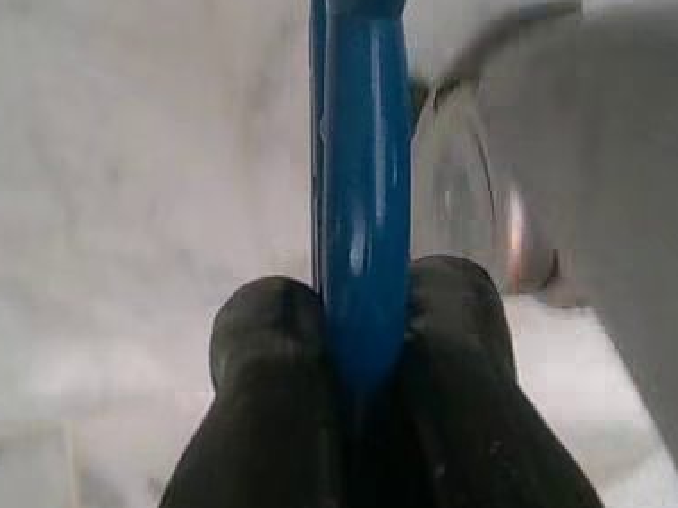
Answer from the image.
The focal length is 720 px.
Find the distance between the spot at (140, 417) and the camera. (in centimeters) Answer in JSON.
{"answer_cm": 62.9}
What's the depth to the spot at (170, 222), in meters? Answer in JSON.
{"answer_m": 0.611}
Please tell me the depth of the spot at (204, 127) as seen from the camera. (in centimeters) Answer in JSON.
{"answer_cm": 60.1}
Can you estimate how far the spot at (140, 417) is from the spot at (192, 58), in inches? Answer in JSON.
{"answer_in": 12.5}
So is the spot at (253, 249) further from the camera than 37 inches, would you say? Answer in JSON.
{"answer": false}
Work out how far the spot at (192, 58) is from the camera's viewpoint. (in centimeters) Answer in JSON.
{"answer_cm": 59.2}
